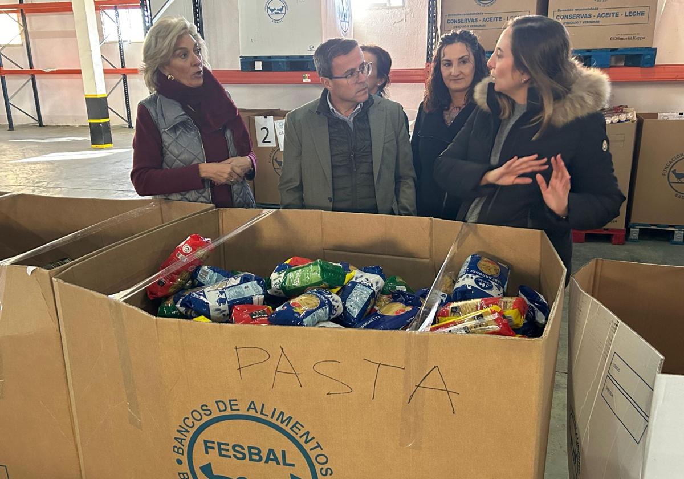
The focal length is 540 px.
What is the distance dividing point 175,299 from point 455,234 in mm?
689

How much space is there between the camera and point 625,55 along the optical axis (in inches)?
158

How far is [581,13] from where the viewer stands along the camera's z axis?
3.76 metres

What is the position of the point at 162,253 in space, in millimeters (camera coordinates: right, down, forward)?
(-457, 36, 1367)

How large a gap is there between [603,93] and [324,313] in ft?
3.71

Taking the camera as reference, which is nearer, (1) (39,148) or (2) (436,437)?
(2) (436,437)

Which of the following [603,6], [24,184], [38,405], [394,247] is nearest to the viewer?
[38,405]

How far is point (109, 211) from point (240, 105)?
3.84 meters

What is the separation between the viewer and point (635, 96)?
4.33 metres

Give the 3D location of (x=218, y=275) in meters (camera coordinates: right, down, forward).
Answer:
(-0.30, 0.09, 1.29)

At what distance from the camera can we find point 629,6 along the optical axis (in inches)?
145

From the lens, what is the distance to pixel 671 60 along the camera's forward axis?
4.39 m

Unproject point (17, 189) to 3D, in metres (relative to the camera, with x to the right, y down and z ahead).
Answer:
(-3.79, -0.58, 6.28)

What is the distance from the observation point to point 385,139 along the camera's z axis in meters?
2.03

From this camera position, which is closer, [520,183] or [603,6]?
[520,183]

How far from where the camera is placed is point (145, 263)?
4.29 ft

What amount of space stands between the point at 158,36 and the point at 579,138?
1492 millimetres

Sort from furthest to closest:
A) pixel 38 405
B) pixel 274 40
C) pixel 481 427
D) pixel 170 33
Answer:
pixel 274 40 > pixel 170 33 > pixel 38 405 > pixel 481 427

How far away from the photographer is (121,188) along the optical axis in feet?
20.6

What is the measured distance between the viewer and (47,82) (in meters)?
12.8

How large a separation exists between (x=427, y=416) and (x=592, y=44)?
3.82 m

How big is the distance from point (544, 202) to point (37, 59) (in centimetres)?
1423

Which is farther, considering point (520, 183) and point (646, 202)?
point (646, 202)
